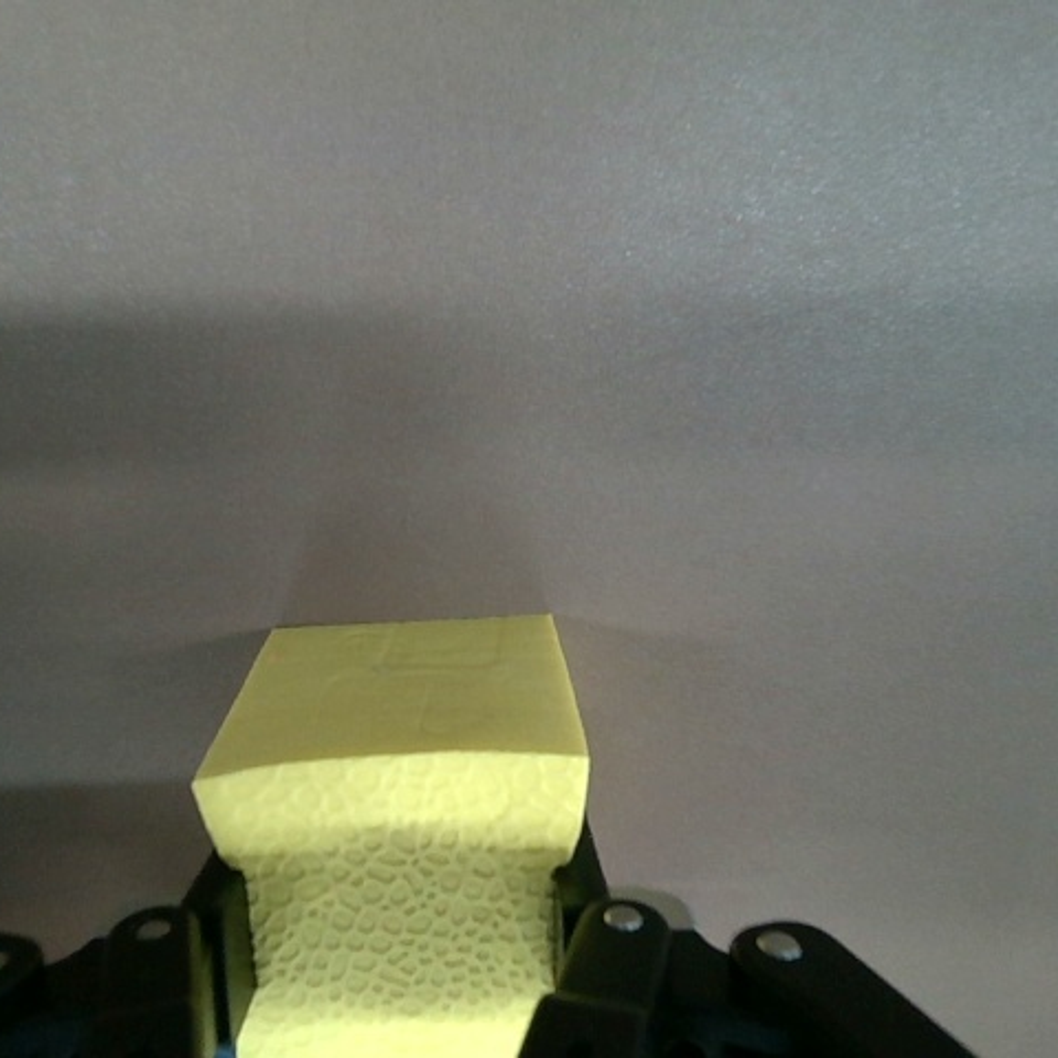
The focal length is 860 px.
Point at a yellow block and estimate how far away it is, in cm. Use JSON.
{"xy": [389, 783], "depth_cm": 12.4}
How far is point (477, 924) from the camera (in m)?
0.13
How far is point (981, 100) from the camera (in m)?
0.16
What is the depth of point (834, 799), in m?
0.20
